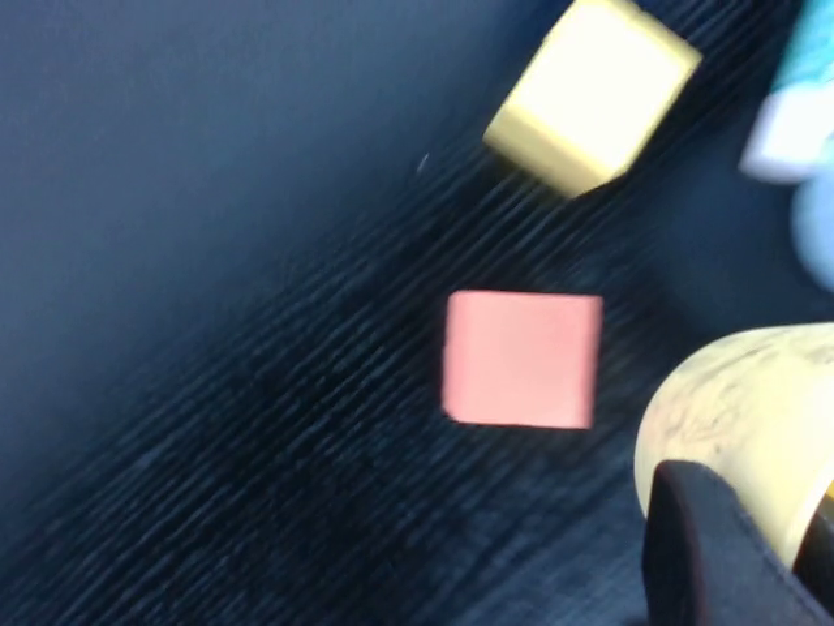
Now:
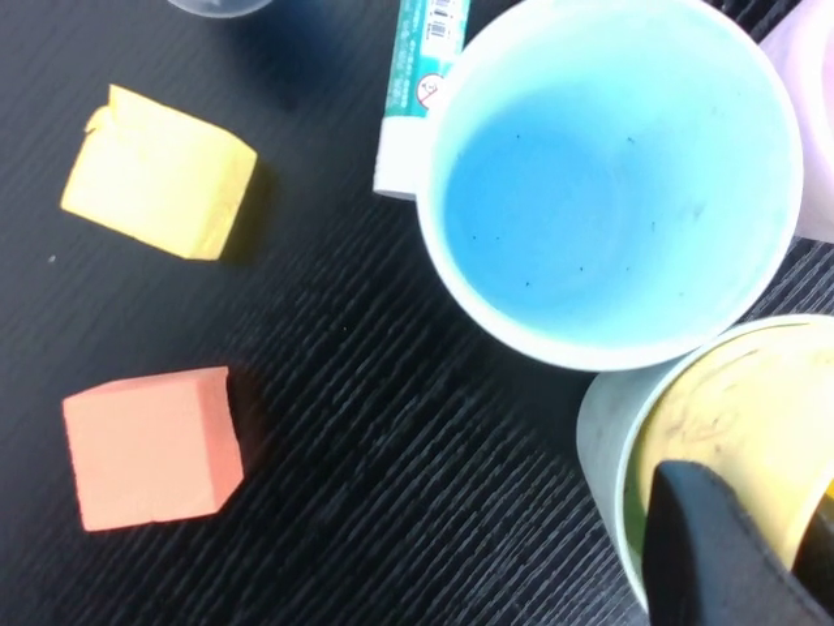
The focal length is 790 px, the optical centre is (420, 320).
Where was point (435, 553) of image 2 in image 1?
hidden
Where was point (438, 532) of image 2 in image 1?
hidden
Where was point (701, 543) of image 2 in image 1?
on the gripper
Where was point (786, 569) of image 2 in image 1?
on the gripper
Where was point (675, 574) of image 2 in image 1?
on the gripper
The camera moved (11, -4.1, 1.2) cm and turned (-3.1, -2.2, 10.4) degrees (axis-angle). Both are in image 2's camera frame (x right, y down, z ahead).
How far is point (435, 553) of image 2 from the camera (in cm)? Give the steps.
Match in image 1: hidden, so can't triangulate
Depth by eye ≈ 25.9 cm
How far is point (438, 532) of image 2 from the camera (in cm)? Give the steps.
Match in image 1: hidden, so can't triangulate
Depth by eye ≈ 25.9 cm
